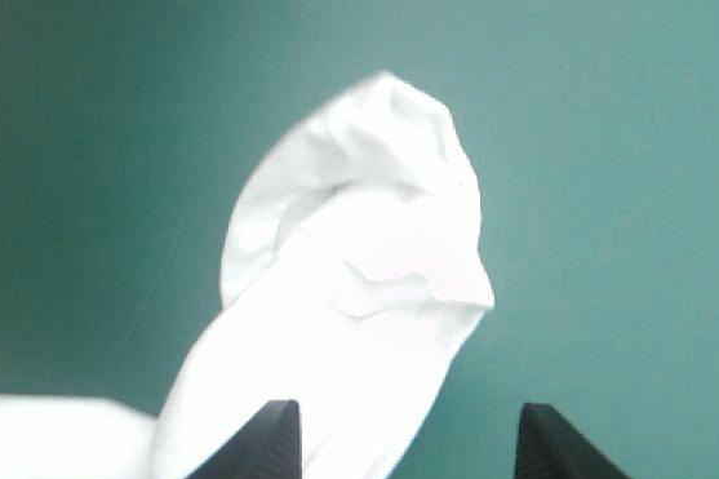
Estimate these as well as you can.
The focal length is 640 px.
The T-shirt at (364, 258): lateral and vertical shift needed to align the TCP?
left by 0.015 metres and up by 0.004 metres

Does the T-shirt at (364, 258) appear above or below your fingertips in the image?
above

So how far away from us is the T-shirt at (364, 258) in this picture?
0.216 metres

